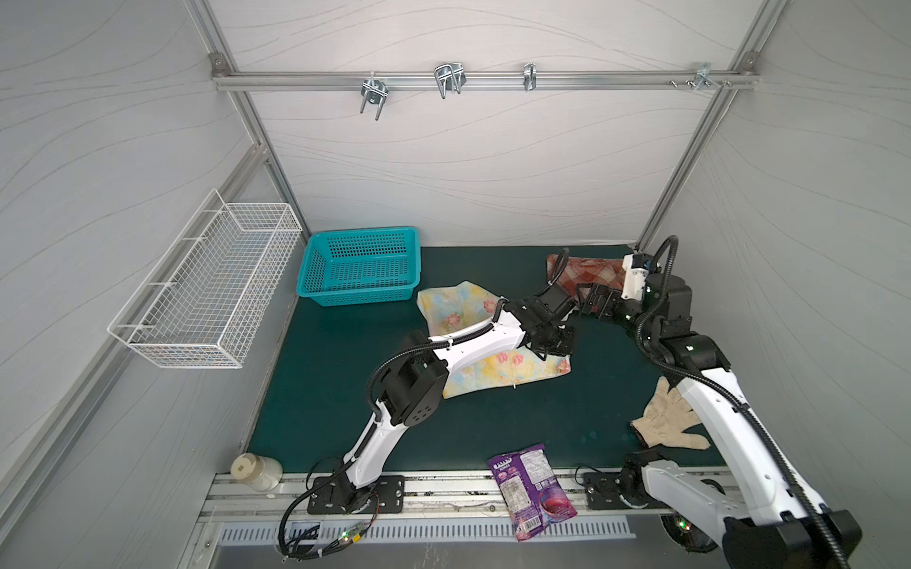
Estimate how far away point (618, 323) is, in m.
0.65
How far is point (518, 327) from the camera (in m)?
0.62
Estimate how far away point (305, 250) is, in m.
1.09
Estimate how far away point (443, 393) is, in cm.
88.1
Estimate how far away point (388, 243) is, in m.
1.18
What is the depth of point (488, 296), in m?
1.07
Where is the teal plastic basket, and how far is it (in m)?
(379, 266), 1.181 m
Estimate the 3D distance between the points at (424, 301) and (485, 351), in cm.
51.4
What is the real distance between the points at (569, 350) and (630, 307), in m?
0.17
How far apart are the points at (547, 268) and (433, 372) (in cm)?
75.9
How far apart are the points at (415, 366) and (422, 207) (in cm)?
68.9
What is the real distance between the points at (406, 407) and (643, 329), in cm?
40.0
